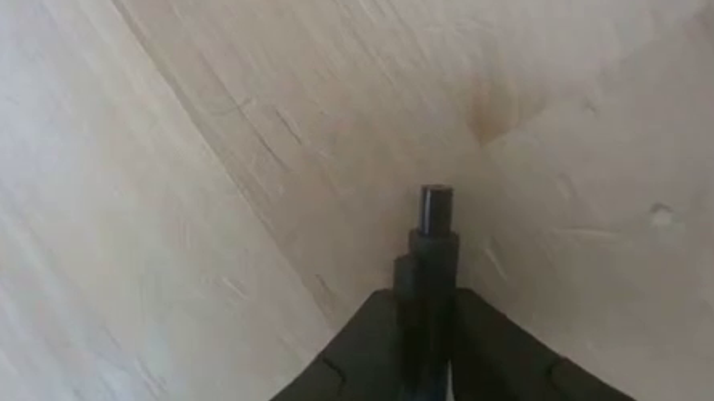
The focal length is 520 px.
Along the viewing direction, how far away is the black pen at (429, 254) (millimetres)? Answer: 90 millimetres
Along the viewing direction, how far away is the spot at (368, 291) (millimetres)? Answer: 95 millimetres
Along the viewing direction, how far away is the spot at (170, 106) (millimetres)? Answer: 94 millimetres
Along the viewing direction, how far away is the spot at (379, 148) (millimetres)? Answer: 91 millimetres
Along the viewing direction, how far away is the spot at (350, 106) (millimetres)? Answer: 90 millimetres
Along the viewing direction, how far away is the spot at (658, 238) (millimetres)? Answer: 87 millimetres
